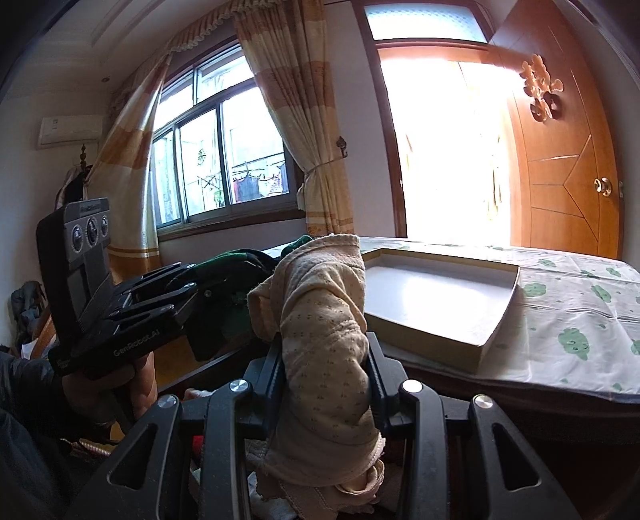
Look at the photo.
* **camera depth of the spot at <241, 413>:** 67 mm
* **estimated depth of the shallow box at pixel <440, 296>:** 313 mm
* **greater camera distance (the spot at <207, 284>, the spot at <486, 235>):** The spot at <486, 235>
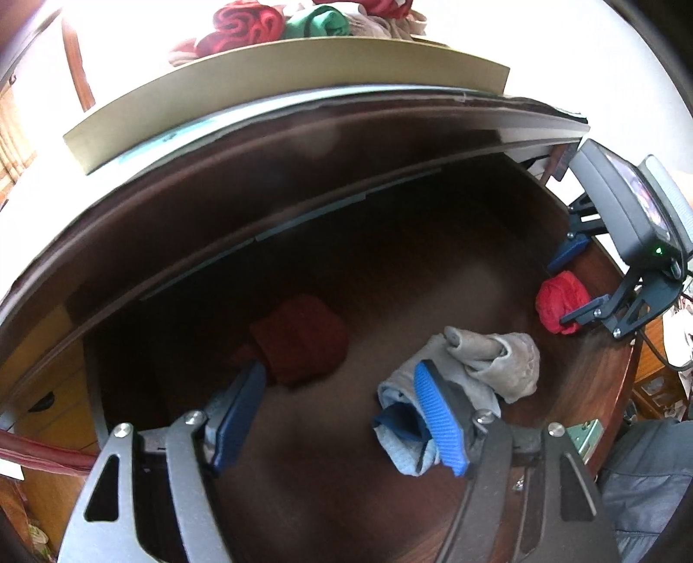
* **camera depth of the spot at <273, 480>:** 169 mm
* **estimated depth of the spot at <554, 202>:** 191 mm
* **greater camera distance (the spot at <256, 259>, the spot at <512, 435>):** The spot at <256, 259>
